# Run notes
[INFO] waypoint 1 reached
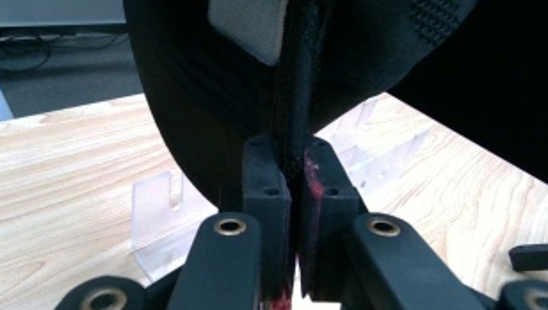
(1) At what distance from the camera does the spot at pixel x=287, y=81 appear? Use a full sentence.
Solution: The estimated depth of the spot at pixel x=287, y=81 from the camera is 8.7 centimeters.
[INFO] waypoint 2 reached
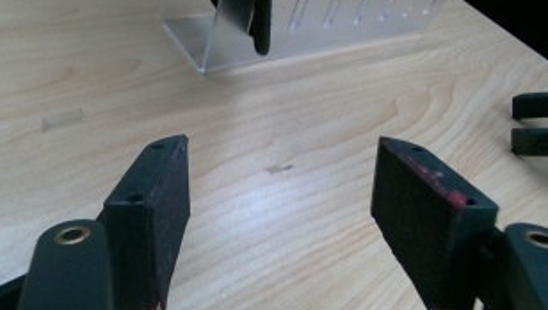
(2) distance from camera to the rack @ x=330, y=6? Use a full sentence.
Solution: Measured from the camera, the rack @ x=330, y=6 is 29.8 centimeters away.
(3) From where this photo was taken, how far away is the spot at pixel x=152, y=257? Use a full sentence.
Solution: The spot at pixel x=152, y=257 lies at roughly 7.2 centimeters from the camera.
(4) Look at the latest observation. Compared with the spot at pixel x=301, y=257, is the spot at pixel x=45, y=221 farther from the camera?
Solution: No.
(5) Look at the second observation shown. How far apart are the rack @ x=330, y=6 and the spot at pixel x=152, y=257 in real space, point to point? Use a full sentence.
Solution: Taking depth into account, the rack @ x=330, y=6 and the spot at pixel x=152, y=257 are 27.1 centimeters apart.
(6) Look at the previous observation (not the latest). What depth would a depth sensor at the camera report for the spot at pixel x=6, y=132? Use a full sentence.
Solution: The camera sees the spot at pixel x=6, y=132 at a depth of 34.1 centimeters.
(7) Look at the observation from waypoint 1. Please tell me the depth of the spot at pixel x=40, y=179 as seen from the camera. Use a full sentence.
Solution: The camera sees the spot at pixel x=40, y=179 at a depth of 30.9 centimeters.
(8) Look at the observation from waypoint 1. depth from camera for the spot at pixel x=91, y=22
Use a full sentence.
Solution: The spot at pixel x=91, y=22 is at a depth of 156.7 centimeters.
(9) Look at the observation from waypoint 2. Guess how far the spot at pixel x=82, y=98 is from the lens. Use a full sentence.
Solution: The camera is separated from the spot at pixel x=82, y=98 by 21.7 centimeters.
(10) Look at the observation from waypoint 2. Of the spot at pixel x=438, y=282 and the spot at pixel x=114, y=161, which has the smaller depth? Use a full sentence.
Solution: Of the spot at pixel x=438, y=282 and the spot at pixel x=114, y=161, the lower depth value goes to the spot at pixel x=438, y=282.
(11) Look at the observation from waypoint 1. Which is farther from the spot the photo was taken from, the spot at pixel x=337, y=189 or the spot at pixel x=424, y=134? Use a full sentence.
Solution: When the spot at pixel x=337, y=189 and the spot at pixel x=424, y=134 are compared by camera distance, the farther is the spot at pixel x=424, y=134.
